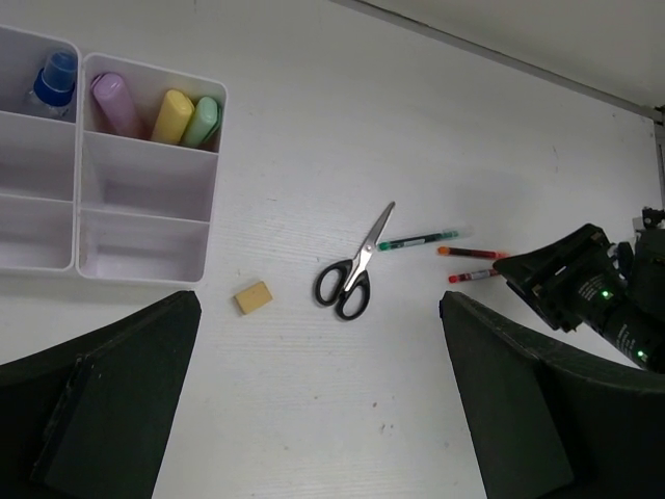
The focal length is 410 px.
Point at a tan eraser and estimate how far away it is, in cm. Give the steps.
Location: (251, 296)
Edge pixels: (237, 307), (267, 289)
Size in pixels = sqrt((267 - 237)**2 + (307 - 289)**2) = 35 px
Real size ~ 3.5 cm
Depth = focal length * real size / size in pixels = 410 * 3.5 / 35 = 41.0 cm
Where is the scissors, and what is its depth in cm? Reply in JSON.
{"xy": [353, 274], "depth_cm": 45.9}
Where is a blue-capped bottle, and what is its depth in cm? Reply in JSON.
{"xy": [52, 78], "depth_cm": 27.5}
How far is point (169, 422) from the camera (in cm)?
12.6
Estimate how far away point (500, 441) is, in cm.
10.0
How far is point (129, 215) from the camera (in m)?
0.306
